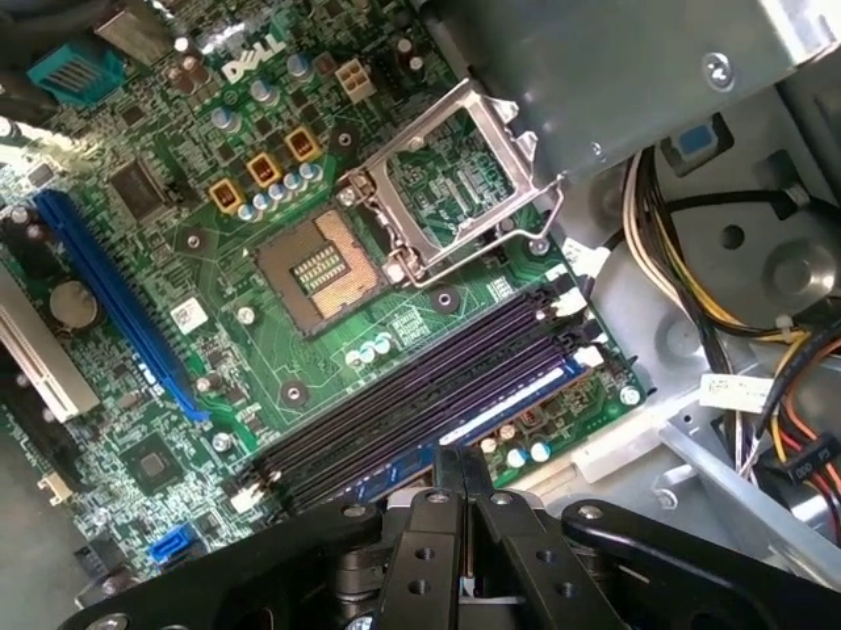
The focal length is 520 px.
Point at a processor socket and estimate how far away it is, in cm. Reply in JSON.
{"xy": [321, 271], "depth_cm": 21.2}
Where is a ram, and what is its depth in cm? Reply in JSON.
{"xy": [506, 406], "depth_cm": 19.5}
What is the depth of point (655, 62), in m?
0.091
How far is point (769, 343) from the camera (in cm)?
20.0
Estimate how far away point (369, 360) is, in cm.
20.8
